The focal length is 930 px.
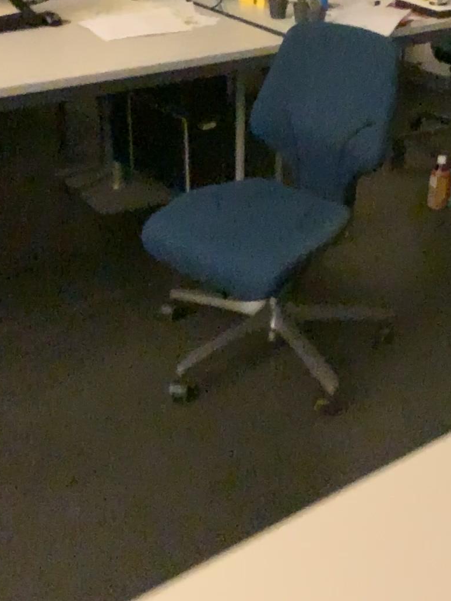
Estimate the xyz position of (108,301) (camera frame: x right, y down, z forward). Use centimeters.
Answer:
(-35, 0, 284)

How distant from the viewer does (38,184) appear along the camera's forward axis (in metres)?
3.59

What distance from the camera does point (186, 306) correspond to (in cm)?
279

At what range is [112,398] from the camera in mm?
2419

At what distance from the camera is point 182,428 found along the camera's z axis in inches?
91.1

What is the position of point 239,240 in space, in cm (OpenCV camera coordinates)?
(3, -14, 225)

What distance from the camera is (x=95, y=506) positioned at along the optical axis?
208 cm

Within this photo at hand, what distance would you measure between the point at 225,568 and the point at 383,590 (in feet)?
0.50

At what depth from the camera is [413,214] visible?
338 cm

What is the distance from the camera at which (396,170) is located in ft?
12.3

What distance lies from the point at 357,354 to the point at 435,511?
158 centimetres

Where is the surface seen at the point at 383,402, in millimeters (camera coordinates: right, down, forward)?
(403, 259, 2398)

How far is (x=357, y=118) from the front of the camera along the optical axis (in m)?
2.35

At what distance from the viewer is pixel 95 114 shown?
3.99 meters
